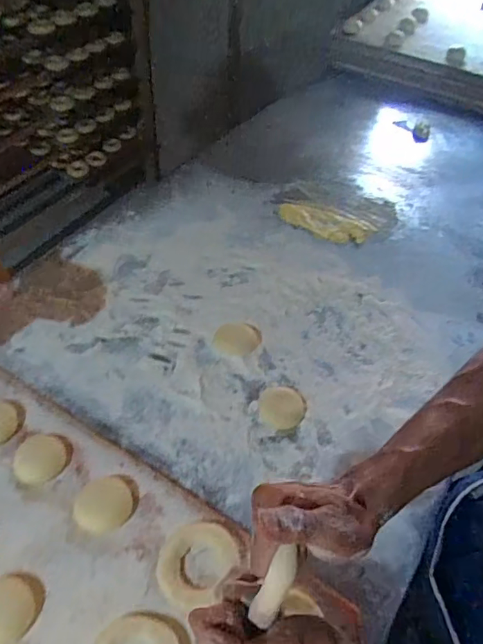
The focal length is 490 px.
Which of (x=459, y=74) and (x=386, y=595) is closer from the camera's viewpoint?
(x=386, y=595)

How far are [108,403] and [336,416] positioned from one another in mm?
272

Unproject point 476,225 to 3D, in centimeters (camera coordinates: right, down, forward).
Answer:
(40.9, -16.7, 84.7)

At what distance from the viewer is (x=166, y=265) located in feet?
2.412

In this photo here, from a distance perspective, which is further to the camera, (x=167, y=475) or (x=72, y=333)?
(x=72, y=333)

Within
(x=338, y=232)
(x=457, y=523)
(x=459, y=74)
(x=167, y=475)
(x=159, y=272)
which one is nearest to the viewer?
(x=457, y=523)

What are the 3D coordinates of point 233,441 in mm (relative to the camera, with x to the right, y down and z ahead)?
(-9, 137, 560)

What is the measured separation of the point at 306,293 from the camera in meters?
0.716

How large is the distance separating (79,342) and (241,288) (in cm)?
23.8

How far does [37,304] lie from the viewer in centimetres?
67.0

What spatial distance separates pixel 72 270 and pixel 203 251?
0.195 metres

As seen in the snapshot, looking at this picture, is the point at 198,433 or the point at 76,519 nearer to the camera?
the point at 76,519

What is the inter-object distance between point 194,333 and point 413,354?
294 millimetres

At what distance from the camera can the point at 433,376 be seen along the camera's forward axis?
631 mm

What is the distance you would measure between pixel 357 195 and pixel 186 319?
0.417m

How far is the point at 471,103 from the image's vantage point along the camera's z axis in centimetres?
115.6

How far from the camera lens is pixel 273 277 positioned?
2.400 feet

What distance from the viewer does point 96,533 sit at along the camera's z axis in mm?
475

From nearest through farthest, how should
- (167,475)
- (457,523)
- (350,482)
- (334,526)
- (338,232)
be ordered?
(334,526)
(350,482)
(457,523)
(167,475)
(338,232)

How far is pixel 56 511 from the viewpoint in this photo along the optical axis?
0.487 metres

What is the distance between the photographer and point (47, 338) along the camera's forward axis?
0.637 metres

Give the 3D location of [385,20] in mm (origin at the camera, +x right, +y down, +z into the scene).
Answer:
(389, -814, 1316)

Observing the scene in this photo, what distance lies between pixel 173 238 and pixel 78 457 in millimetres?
379
